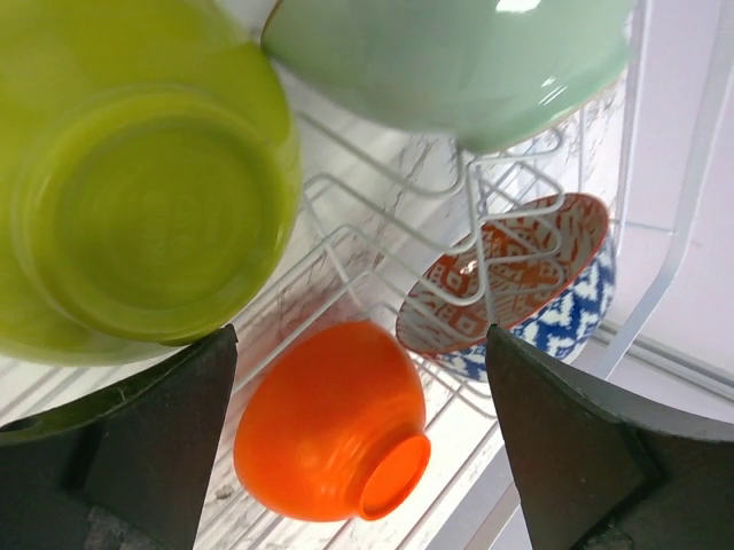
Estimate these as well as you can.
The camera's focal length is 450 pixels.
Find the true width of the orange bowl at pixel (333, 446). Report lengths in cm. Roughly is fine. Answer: Something like 9 cm.
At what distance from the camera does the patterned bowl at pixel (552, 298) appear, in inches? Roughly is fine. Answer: Its depth is about 7 in.
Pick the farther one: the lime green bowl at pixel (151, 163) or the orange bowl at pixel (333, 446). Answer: The orange bowl lies farther out.
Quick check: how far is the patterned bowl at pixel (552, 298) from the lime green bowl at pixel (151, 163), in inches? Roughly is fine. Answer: The distance is about 6 in.
